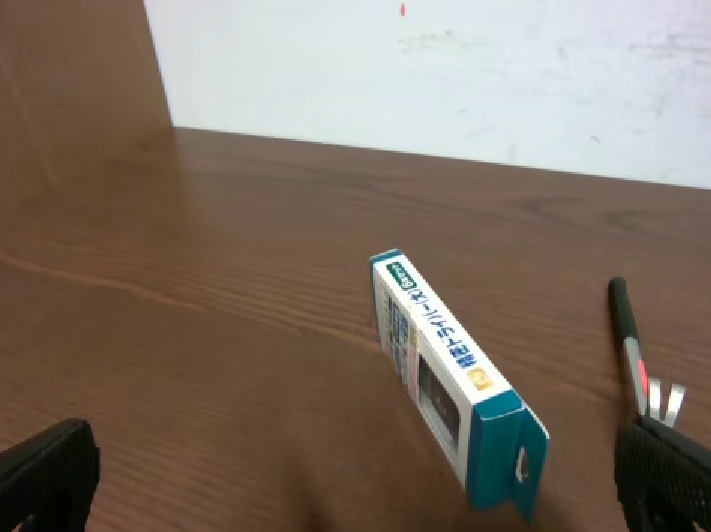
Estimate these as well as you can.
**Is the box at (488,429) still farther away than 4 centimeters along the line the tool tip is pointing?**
Yes.

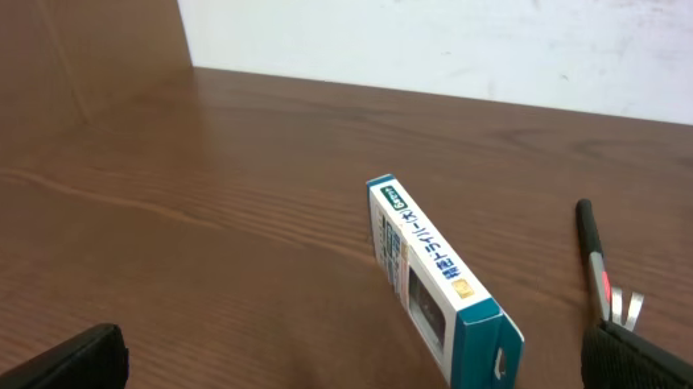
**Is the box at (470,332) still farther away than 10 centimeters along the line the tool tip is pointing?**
No.

